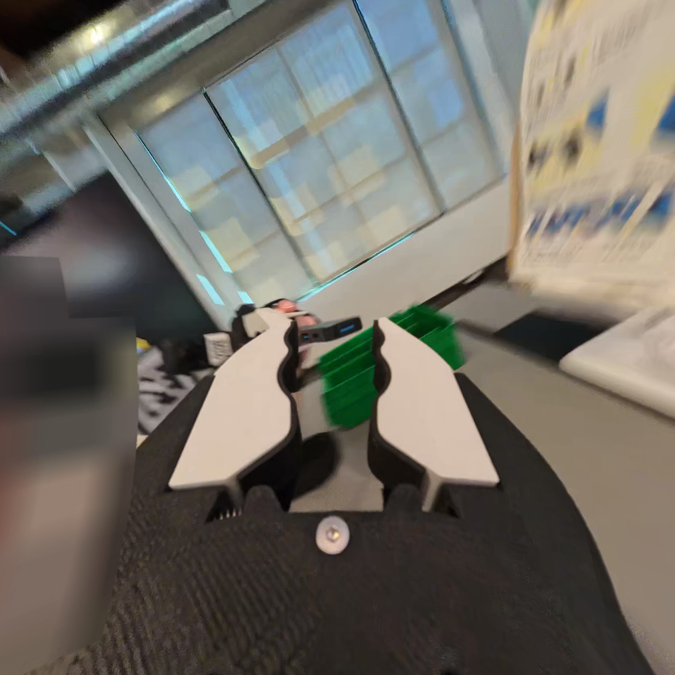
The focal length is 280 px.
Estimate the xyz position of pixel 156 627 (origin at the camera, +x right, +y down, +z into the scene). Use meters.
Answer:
(-0.026, 0.041, 0.040)

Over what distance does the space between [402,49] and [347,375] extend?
11.055 feet

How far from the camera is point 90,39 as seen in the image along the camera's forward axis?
174.3 cm

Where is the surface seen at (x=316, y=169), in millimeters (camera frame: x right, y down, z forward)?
(-201, -1636, 2765)

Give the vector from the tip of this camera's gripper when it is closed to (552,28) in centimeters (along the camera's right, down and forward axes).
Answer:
(24.2, -33.9, 17.2)

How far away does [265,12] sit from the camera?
2315 mm

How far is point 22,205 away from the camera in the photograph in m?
1.298

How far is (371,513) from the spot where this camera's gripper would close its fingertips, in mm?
100

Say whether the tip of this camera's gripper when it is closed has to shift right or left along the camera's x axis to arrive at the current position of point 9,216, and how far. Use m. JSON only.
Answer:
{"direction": "left", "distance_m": 1.464}

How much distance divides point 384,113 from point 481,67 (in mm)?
961

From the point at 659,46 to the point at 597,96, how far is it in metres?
0.052

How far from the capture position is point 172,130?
255.3 centimetres

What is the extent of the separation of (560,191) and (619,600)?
0.394m

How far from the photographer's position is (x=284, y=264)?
293.8 cm

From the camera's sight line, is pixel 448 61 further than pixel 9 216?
Yes

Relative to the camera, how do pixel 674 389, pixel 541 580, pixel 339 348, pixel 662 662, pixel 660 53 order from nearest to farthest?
pixel 541 580 < pixel 662 662 < pixel 660 53 < pixel 674 389 < pixel 339 348

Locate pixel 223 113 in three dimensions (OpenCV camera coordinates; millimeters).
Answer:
(-1031, -2035, 2567)

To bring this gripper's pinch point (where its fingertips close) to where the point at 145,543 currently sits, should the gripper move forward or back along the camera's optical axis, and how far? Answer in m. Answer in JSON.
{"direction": "back", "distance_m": 0.093}

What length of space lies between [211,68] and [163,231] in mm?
1450

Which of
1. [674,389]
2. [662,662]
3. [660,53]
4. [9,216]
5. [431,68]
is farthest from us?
[431,68]

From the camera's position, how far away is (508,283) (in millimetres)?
2611

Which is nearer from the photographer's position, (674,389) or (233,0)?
(674,389)

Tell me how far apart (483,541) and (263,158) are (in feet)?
10.657

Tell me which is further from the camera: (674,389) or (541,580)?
(674,389)

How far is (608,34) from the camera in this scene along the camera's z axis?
0.854 feet

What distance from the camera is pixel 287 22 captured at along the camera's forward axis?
2.423 meters

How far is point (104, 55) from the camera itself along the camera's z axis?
1769mm
